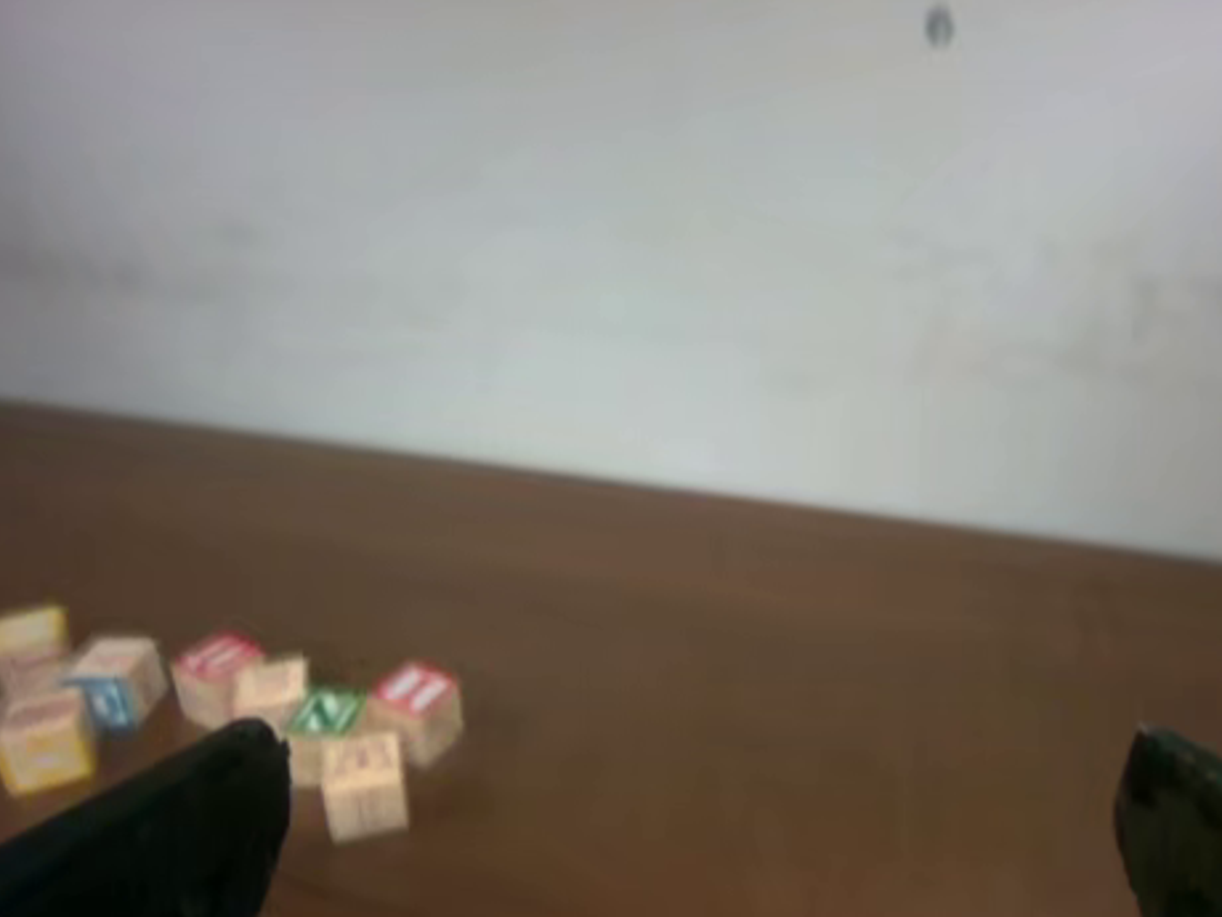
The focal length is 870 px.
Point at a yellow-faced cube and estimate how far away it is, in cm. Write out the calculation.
Location: (43, 732)
Endpoints: (32, 694), (52, 785)
Apparent span = sqrt((52 - 32)^2 + (785 - 694)^2) = 93 px
Physical span ≈ 4.2 cm
Depth = focal length * physical span / apparent span = 870 * 4.2 / 93 = 39.3 cm
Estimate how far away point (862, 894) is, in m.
0.347
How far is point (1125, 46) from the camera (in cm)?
50.8
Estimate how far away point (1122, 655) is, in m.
0.504
